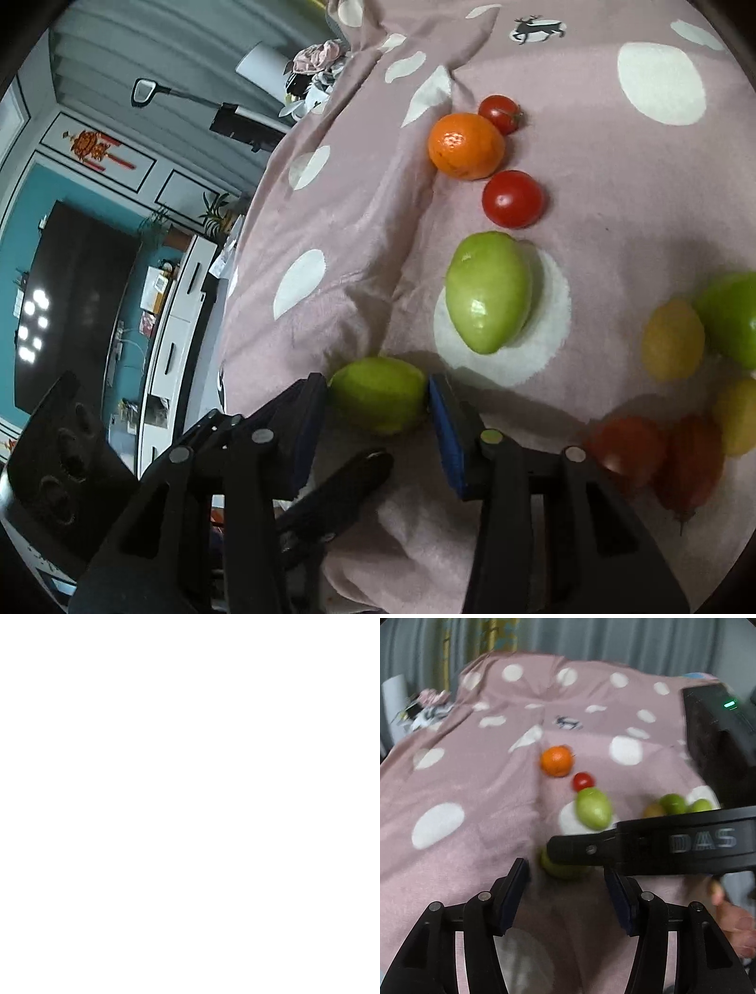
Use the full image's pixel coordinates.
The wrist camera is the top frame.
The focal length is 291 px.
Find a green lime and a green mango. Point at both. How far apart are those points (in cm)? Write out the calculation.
Green lime: pixel (378, 395), depth ≈ 11.3 cm
Green mango: pixel (489, 292), depth ≈ 9.9 cm
Difference in the image plane ≈ 5.7 cm
Depth difference = 11.3 - 9.9 = 1.4 cm
Straight-line distance = sqrt(difference in the image plane^2 + depth difference^2) = sqrt(5.7^2 + 1.4^2) = 5.9 cm
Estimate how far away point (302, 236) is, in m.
0.27
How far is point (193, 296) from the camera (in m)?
1.74
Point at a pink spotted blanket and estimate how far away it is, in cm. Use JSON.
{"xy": [331, 226], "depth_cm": 24.1}
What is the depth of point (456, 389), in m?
0.12
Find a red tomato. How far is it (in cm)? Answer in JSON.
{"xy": [513, 197], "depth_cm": 11.4}
